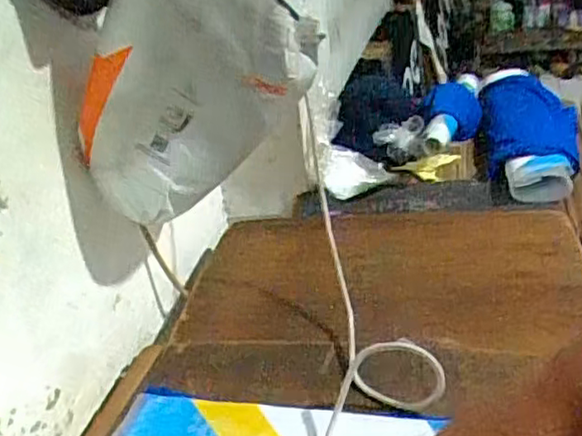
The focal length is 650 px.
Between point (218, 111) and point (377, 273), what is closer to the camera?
point (218, 111)

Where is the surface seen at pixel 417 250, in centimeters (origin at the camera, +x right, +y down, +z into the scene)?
(19.4, 5.0, 99.1)

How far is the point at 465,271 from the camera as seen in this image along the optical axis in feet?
3.016

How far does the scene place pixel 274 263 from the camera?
0.984 metres

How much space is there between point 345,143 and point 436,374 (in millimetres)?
582

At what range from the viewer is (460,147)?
1.220 m

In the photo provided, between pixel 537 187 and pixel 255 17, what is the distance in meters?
0.594

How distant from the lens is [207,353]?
874 millimetres

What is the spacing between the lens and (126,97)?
2.410 ft

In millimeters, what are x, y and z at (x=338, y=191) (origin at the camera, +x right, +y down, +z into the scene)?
(84, -46, 1144)

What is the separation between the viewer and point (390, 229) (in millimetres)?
1052

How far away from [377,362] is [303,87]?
0.328 meters

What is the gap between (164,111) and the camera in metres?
0.721

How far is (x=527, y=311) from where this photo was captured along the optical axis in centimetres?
84.1

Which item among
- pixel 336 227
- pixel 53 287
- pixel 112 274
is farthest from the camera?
pixel 336 227

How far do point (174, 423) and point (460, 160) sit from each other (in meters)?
0.702

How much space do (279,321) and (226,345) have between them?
7.9 cm

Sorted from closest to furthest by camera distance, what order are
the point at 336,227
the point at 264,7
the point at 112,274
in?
the point at 264,7 < the point at 112,274 < the point at 336,227

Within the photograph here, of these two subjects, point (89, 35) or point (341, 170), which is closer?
point (89, 35)

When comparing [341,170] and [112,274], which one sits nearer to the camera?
[112,274]

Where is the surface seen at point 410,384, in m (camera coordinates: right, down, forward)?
(0.132, 0.183, 0.713)

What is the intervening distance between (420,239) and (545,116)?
54.3 centimetres

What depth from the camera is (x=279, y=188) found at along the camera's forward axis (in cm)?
120.9
